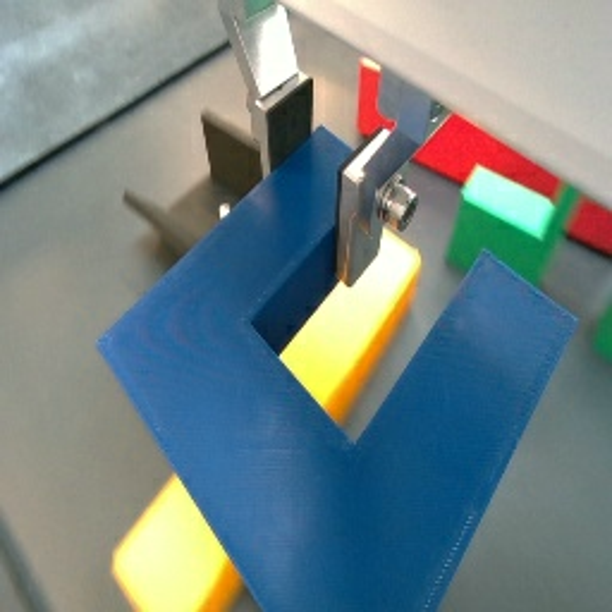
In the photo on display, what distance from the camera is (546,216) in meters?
0.234

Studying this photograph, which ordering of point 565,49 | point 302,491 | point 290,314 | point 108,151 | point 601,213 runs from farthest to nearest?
point 108,151
point 601,213
point 290,314
point 302,491
point 565,49

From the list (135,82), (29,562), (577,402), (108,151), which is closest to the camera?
(29,562)

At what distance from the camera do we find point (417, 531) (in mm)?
93

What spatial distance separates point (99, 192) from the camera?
0.334m

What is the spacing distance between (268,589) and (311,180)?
0.345ft

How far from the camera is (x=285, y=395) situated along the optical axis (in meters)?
0.109

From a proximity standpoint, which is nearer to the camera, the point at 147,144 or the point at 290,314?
the point at 290,314

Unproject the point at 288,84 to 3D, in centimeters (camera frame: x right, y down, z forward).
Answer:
(-0.4, -6.3, 14.0)

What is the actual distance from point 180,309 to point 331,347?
9.6cm

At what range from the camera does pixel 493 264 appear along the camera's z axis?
125mm

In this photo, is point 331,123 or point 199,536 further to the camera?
point 331,123

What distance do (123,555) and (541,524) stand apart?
7.77 inches

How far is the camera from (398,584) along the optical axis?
88 mm

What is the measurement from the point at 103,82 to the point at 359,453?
1.365 ft

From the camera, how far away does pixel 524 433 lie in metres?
0.210

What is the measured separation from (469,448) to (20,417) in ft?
0.822

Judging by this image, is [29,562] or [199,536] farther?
[29,562]

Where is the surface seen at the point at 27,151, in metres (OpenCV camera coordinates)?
(-0.254, -0.108, 0.346)

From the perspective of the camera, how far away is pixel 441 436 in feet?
0.334

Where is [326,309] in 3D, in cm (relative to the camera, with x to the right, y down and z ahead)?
(1.5, 0.2, 21.1)

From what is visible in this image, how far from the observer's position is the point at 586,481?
19.6 centimetres

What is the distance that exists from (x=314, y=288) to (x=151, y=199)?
0.237m
